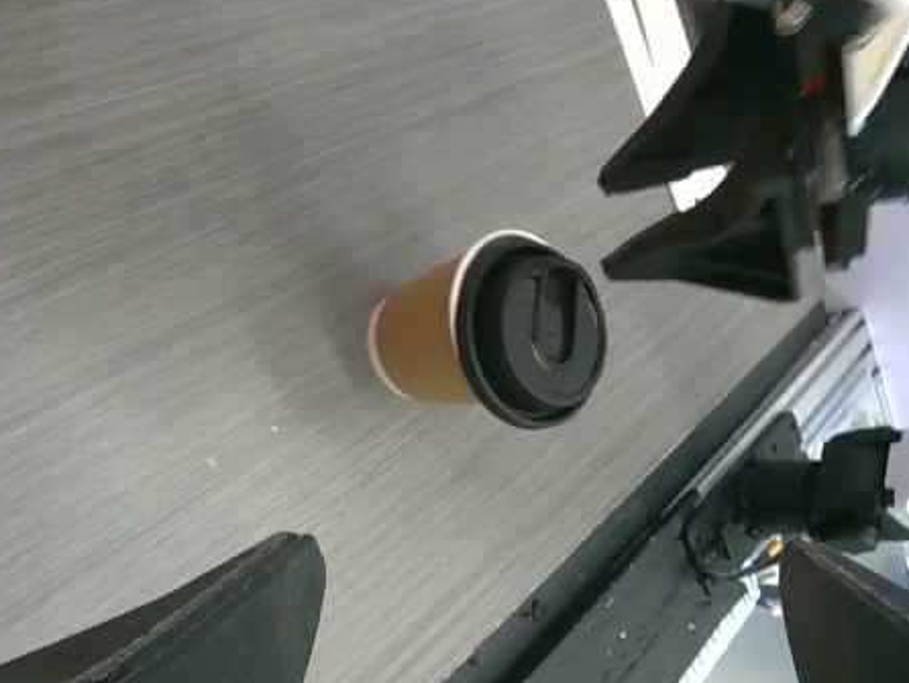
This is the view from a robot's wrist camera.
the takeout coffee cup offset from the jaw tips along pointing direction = 0.18m
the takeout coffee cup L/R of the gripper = left
